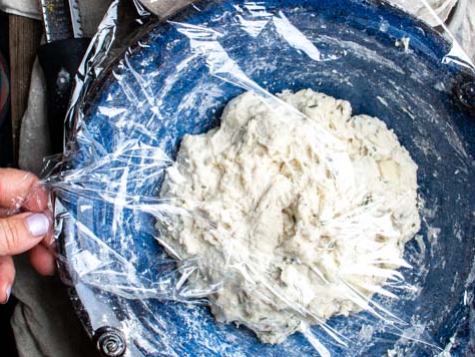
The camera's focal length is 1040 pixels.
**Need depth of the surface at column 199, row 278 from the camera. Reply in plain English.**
Somewhere near 0.665m.

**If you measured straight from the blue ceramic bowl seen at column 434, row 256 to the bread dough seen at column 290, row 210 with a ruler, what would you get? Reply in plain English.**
I'd say 0.104m.

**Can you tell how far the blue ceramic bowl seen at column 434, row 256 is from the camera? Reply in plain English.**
Estimated at 0.677m.

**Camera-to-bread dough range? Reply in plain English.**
About 0.649m from the camera.

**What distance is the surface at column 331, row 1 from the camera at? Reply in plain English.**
Its depth is about 0.639m.

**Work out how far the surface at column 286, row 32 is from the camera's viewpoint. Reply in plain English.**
That's 0.659m.

